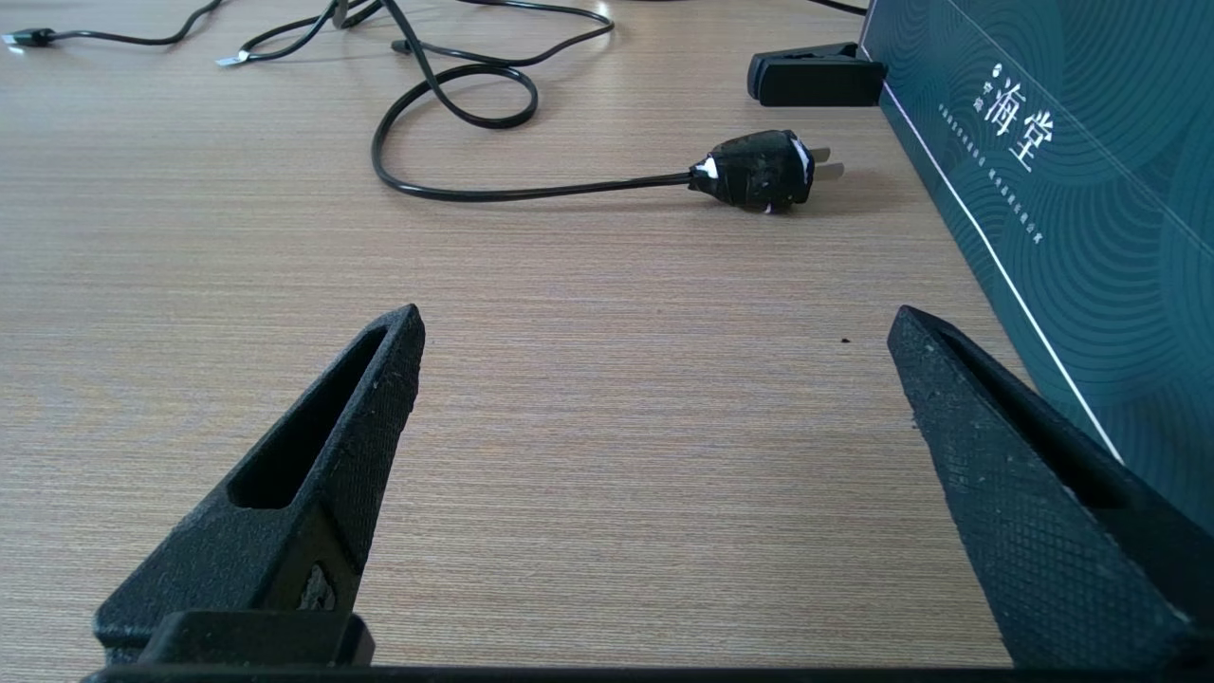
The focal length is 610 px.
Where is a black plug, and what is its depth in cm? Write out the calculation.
Position in the image: (756, 169)
Endpoints: (691, 171), (842, 171)
Size in pixels = 842 − 691 = 151 px
Physical size ≈ 5.9 cm
Distance = focal length × physical size ÷ size in pixels = 610 × 5.9 ÷ 151 = 23.8 cm
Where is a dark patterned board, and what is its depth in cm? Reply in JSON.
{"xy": [1047, 98], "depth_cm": 17.2}
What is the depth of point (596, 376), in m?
0.183
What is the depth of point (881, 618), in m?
0.132
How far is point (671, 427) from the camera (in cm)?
16.9
